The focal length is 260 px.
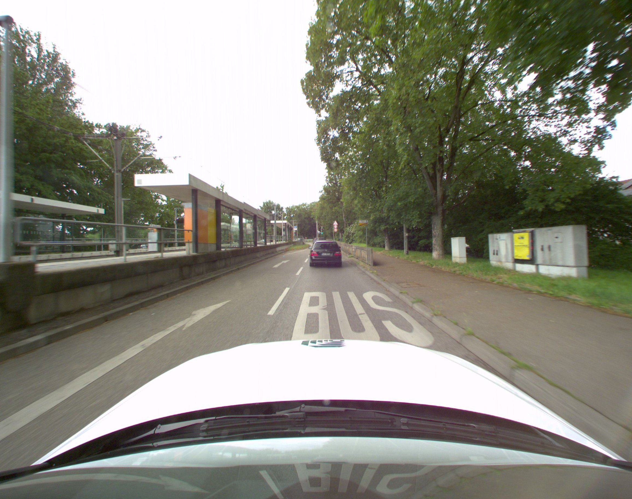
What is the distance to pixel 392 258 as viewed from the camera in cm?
1661

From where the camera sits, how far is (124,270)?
6.15m

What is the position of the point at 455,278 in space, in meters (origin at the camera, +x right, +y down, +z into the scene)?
(4.41, 0.90, 8.30)

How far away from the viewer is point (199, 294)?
755cm

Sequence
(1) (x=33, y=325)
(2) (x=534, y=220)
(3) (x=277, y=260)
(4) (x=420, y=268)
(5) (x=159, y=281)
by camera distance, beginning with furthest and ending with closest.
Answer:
1. (3) (x=277, y=260)
2. (2) (x=534, y=220)
3. (4) (x=420, y=268)
4. (5) (x=159, y=281)
5. (1) (x=33, y=325)

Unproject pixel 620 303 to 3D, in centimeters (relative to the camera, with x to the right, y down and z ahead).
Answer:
(519, 90, 445)

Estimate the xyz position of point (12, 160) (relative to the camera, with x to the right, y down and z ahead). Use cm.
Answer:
(-472, -137, 412)

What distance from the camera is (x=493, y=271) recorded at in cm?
847

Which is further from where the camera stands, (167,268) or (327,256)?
(327,256)

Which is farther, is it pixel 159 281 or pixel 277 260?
pixel 277 260

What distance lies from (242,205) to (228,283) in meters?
7.57

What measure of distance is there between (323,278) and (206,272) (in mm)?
4714

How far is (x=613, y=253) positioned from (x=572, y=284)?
29.3 ft

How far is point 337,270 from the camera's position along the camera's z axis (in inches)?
509

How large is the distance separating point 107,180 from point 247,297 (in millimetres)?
39418

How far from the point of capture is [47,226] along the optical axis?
26.4m

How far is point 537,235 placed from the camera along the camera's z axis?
7977mm

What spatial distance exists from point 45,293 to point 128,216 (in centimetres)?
3902

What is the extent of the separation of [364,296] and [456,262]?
6.07 meters

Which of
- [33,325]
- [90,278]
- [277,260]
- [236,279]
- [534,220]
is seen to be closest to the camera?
[33,325]

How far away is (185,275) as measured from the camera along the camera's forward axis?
913cm

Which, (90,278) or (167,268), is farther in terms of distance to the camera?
(167,268)

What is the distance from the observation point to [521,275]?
23.6 feet
